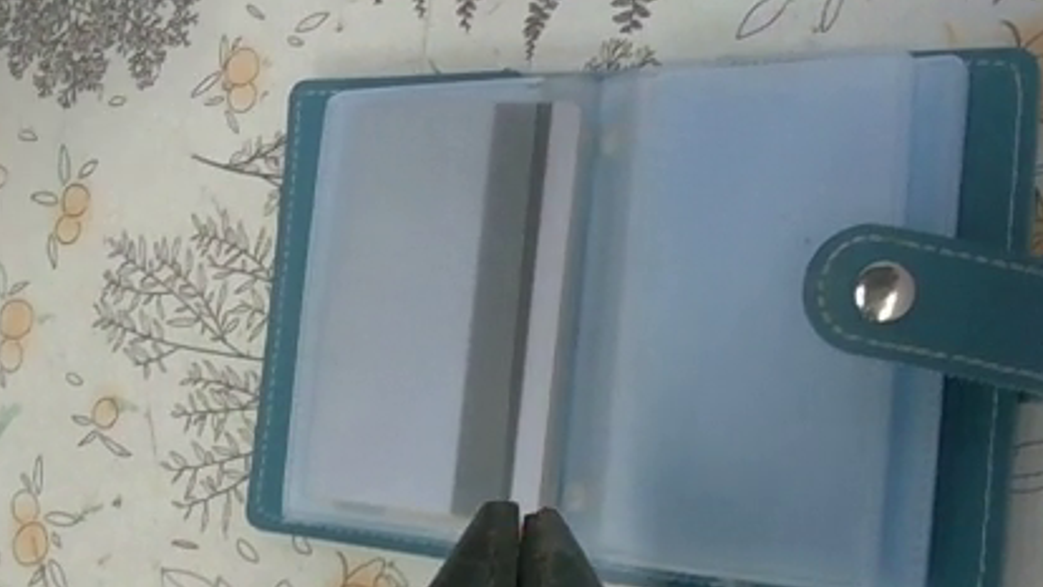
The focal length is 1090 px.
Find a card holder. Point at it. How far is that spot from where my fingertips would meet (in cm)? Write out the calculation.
Where the fingertips would meet: at (521, 532), depth ≈ 14.9 cm
Card holder: at (668, 308), depth ≈ 20.5 cm
Forward = object depth - fingertip depth = 20.5 - 14.9 = 5.6 cm
Right of the fingertips ≈ 2.7 cm
Down from the fingertips ≈ -3.5 cm
Straight-line distance = √(forward² + right² + down²) = √(5.6² + 2.7² + (-3.5)²) = 7.1 cm
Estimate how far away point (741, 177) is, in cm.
19.4
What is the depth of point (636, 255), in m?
0.209
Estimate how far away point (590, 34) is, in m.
0.230
